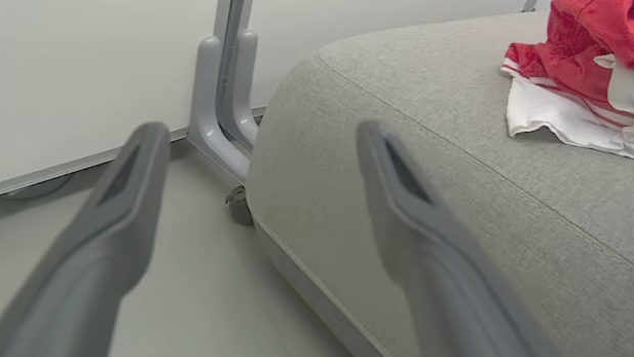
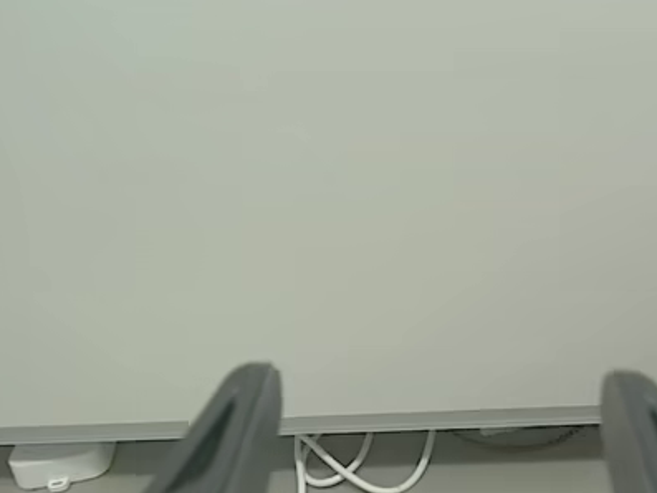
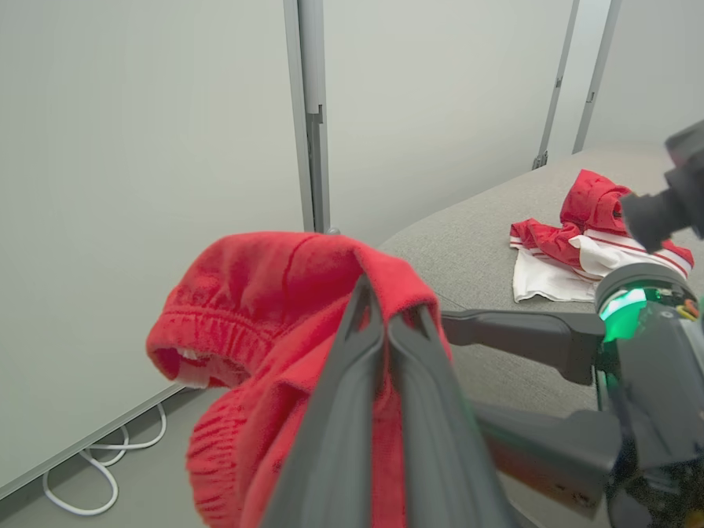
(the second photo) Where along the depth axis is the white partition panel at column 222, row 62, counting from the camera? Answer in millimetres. 590 mm
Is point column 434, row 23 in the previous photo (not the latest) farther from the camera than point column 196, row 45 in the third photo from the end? No
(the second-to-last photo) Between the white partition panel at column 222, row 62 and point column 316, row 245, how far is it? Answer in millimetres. 148 mm
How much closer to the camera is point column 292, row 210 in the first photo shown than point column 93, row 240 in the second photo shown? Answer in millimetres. 105 mm
